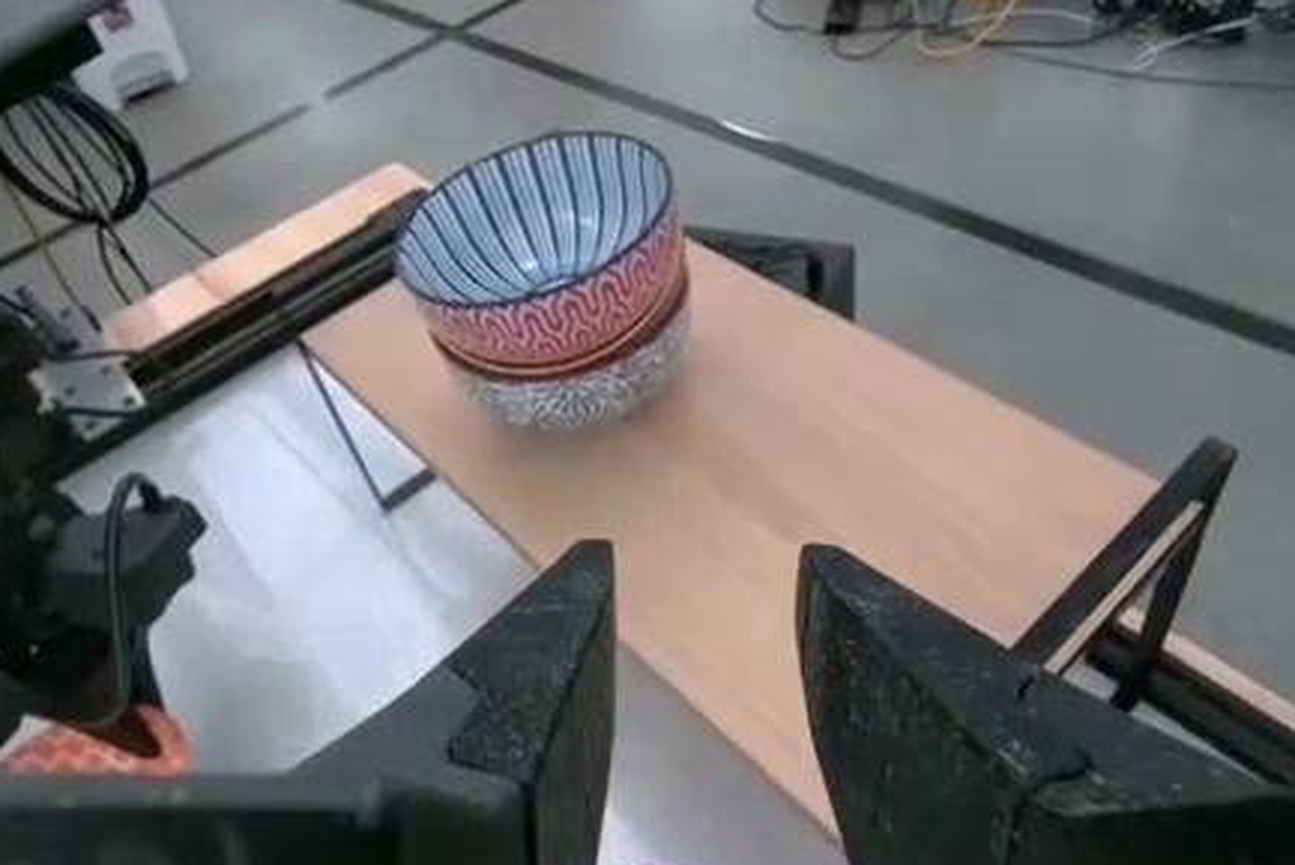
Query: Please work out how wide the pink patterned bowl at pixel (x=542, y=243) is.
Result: 11.5 cm
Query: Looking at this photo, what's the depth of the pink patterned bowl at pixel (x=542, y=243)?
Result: 45.5 cm
